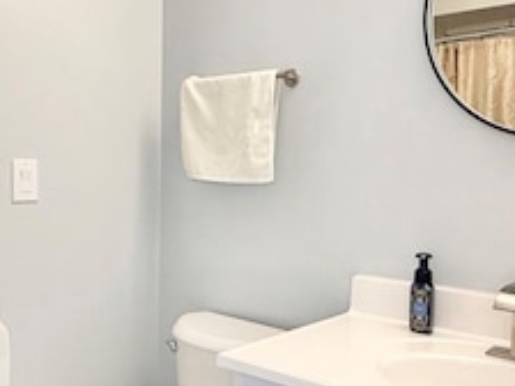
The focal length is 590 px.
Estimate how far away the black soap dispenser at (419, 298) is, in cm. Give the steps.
Opposite edges: (422, 251), (420, 334)
Actual span: about 19.1 cm
Span in the image = sqrt((422 - 420)^2 + (334 - 251)^2) = 83 px
Distance = focal length * actual span / span in the image = 590 * 19.1 / 83 = 135.8 cm
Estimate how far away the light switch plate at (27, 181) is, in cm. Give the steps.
Opposite edges: (25, 157), (25, 204)
Actual span: about 12.7 cm
Span in the image = 204 - 157 = 47 px
Distance = focal length * actual span / span in the image = 590 * 12.7 / 47 = 159.4 cm
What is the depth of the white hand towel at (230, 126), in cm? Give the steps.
Opposite edges: (234, 73), (235, 185)
Actual span: about 31.7 cm
Span in the image = sqrt((235 - 234)^2 + (185 - 73)^2) = 112 px
Distance = focal length * actual span / span in the image = 590 * 31.7 / 112 = 167.0 cm
